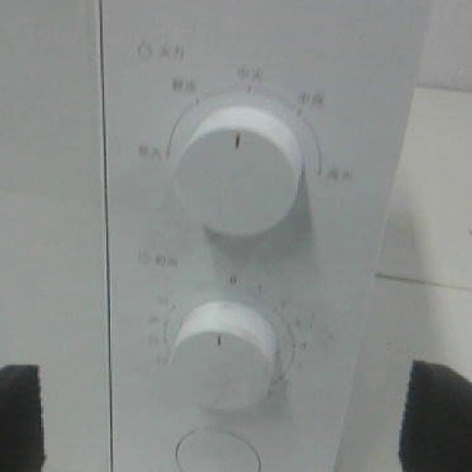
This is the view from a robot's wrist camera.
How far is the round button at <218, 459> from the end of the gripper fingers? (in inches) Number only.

6.3

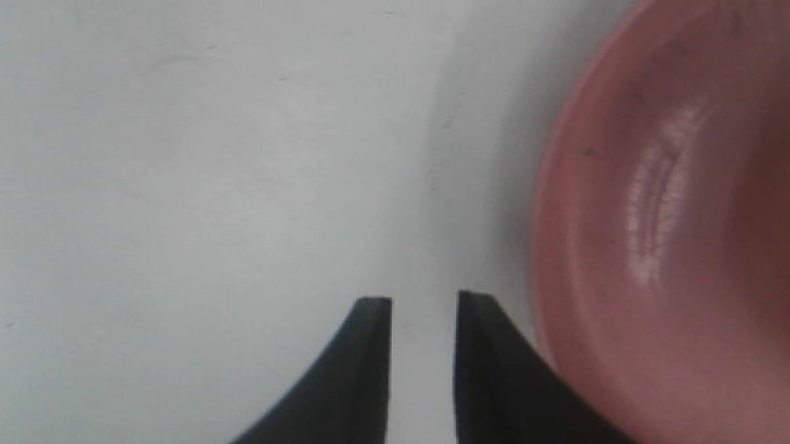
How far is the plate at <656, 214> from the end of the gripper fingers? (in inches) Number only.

5.2

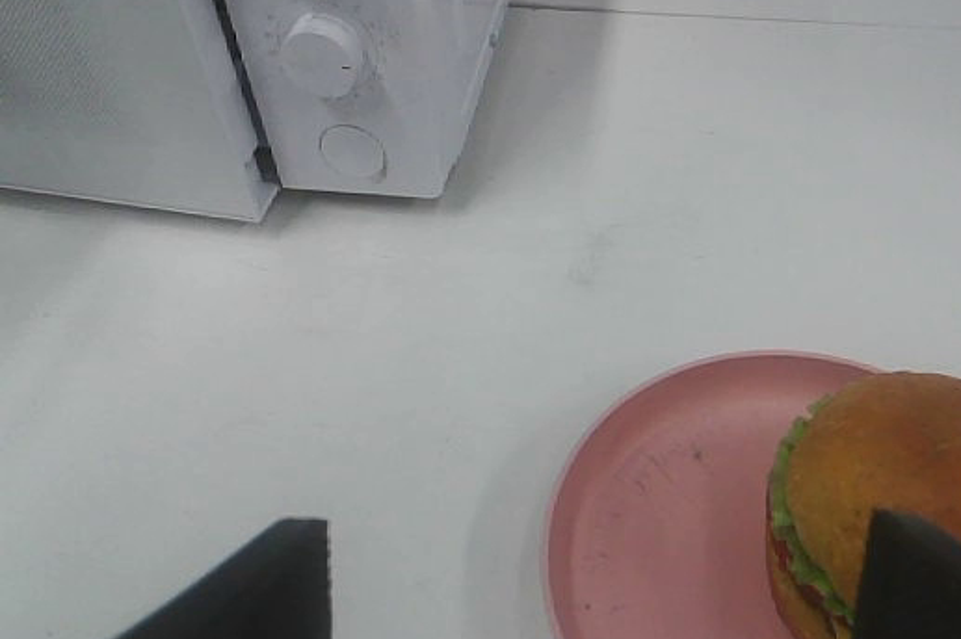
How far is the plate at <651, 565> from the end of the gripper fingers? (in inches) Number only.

11.1

